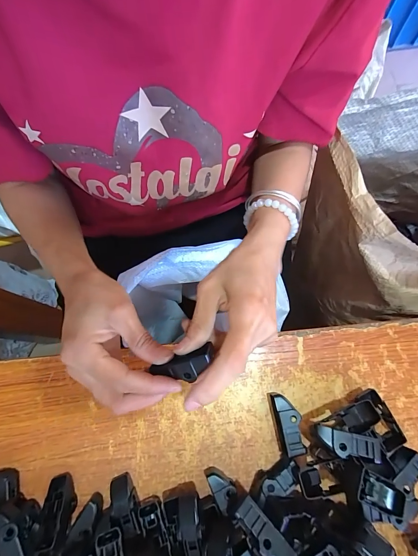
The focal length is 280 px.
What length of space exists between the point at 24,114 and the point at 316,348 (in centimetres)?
32.3

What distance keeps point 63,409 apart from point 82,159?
23.0cm

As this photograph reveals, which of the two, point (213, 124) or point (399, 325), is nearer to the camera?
point (213, 124)

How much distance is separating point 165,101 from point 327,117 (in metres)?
0.168

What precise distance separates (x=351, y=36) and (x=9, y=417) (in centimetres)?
42.6

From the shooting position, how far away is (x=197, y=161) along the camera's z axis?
0.258 m

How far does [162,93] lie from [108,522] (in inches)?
13.54

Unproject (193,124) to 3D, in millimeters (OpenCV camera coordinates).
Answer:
(-13, -125, 230)

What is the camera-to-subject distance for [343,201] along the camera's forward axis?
0.370 meters

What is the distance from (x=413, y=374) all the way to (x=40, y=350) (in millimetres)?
929

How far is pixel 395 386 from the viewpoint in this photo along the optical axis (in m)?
0.272

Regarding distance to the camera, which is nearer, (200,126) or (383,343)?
(200,126)

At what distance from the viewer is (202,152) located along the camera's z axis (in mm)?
251

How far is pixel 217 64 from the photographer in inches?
7.90

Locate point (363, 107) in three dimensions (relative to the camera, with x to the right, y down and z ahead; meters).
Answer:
(0.191, -0.212, 0.350)

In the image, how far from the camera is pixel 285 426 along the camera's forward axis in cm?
24.5

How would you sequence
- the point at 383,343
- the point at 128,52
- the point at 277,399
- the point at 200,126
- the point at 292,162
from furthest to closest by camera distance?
the point at 292,162 → the point at 383,343 → the point at 277,399 → the point at 200,126 → the point at 128,52

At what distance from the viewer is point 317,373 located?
27.6 cm

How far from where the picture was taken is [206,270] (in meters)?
0.378

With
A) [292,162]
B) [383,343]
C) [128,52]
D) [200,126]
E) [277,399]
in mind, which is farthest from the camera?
[292,162]

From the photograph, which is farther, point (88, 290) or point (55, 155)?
point (55, 155)

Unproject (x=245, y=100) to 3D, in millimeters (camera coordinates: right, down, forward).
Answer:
(29, -141, 225)

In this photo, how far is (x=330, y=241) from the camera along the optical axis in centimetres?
43.8
